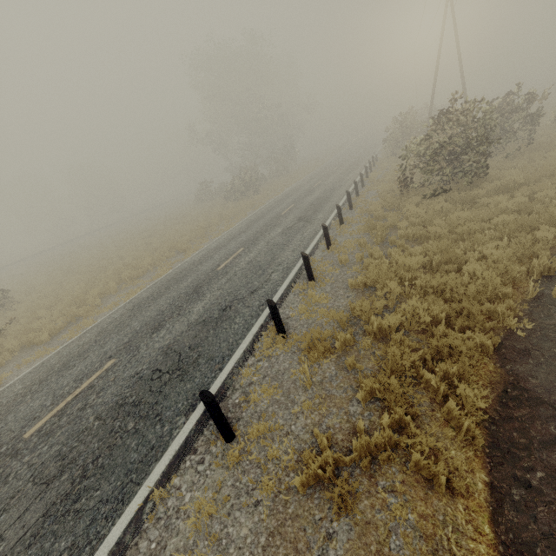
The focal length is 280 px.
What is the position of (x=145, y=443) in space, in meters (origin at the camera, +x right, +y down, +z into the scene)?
(-2.30, 2.87, 4.82)

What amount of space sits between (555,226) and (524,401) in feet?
21.8

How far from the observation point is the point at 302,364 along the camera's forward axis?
18.6 ft

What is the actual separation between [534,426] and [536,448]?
33 centimetres

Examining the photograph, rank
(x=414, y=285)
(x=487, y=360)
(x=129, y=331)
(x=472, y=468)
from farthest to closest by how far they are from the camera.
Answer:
(x=129, y=331)
(x=414, y=285)
(x=487, y=360)
(x=472, y=468)

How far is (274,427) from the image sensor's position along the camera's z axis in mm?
4590

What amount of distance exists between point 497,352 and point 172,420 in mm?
5943

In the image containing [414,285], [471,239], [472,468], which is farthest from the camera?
[471,239]

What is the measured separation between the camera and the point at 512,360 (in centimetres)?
466

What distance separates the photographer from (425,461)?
134 inches

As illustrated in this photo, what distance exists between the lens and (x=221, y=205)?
2978 cm

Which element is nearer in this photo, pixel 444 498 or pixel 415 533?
pixel 415 533

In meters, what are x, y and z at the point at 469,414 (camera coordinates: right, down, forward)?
(2.59, 1.85, 3.77)

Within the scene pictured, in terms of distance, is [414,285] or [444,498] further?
[414,285]

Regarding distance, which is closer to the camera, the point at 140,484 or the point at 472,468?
the point at 472,468

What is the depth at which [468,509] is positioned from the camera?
315 cm

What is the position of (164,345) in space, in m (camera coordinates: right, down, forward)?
(-3.02, 1.80, 7.41)

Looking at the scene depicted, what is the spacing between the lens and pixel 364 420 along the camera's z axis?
4254mm

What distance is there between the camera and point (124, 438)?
5020 mm

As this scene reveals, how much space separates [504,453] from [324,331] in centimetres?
346
